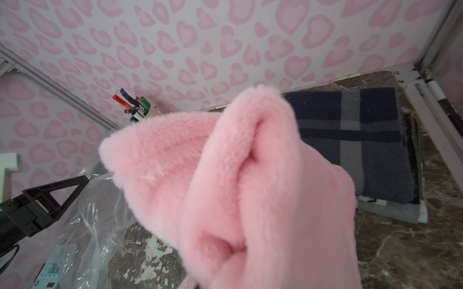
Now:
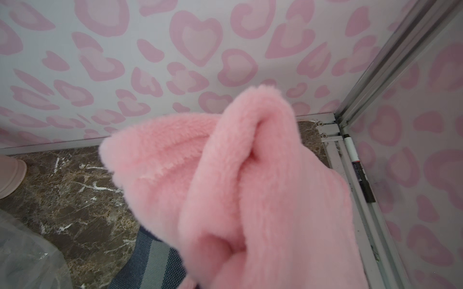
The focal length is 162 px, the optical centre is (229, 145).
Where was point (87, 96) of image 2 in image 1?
[214, 70]
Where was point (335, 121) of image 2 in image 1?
[414, 69]
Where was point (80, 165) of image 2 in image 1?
hidden
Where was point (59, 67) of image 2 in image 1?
[207, 51]
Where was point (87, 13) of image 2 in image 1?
[233, 12]
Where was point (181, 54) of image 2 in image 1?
[279, 27]
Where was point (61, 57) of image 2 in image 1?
[211, 44]
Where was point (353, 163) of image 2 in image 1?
[439, 101]
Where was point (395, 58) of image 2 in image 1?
out of view
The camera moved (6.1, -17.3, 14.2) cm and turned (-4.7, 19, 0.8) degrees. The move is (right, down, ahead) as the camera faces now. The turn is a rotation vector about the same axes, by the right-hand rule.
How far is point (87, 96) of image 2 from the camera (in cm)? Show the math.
Match in image 1: (214, 70)
Lens distortion: small, but non-square pixels can throw off triangulation
Depth ≈ 31.7 cm
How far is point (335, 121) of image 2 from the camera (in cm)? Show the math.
Match in image 1: (414, 69)
Lens distortion: small, but non-square pixels can throw off triangulation
Depth ≈ 38.4 cm
